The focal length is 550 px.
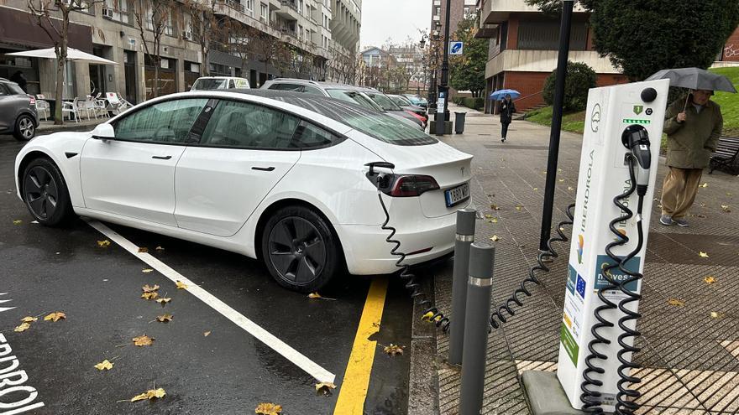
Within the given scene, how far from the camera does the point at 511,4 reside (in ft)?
122

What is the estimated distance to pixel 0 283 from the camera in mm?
4465

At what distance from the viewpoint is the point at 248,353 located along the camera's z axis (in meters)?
3.46

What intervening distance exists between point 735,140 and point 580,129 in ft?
33.5

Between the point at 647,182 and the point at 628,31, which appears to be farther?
the point at 628,31

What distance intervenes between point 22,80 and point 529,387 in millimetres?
26701

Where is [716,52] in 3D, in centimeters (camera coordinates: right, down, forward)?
(829, -371, 1319)

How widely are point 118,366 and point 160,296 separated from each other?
3.61 feet

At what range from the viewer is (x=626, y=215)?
235cm

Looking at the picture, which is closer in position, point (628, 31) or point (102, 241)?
point (102, 241)

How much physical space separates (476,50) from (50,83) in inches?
2035

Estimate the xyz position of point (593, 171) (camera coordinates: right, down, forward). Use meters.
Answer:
(1.02, -0.16, 2.51)

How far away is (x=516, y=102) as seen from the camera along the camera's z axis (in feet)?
127

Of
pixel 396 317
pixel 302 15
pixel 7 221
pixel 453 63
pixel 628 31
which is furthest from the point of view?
pixel 302 15

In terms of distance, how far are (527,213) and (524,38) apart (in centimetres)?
3488

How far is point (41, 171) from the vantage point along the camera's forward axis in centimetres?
591

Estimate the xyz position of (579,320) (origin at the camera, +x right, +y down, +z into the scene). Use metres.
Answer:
(0.98, 0.53, 2.57)

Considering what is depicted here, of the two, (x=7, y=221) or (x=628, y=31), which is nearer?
(x=7, y=221)

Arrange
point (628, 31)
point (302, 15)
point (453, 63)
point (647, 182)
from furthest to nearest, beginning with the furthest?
point (302, 15), point (453, 63), point (628, 31), point (647, 182)

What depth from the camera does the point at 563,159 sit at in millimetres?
13312

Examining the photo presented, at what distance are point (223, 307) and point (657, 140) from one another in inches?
123

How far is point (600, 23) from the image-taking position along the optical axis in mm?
14461

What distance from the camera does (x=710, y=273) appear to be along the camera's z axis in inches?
194
